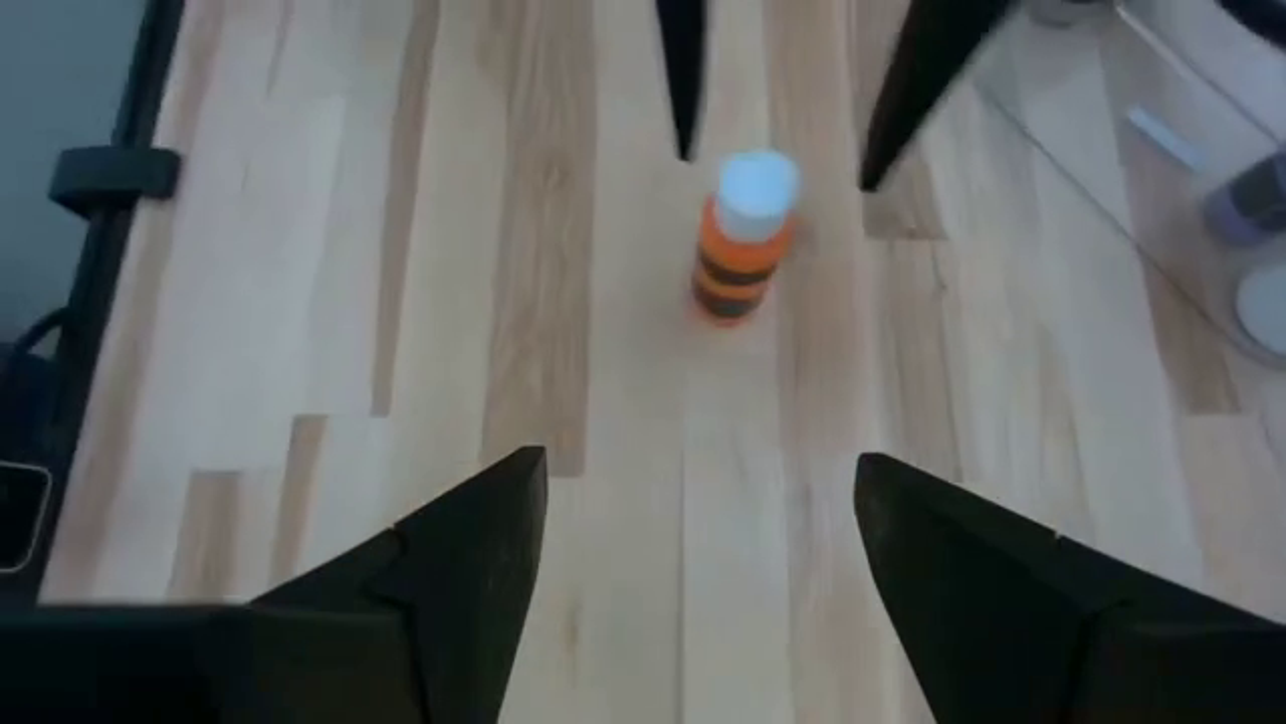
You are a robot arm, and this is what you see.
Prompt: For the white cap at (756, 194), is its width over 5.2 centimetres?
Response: no

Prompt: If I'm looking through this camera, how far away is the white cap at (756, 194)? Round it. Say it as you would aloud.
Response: twenty-one centimetres

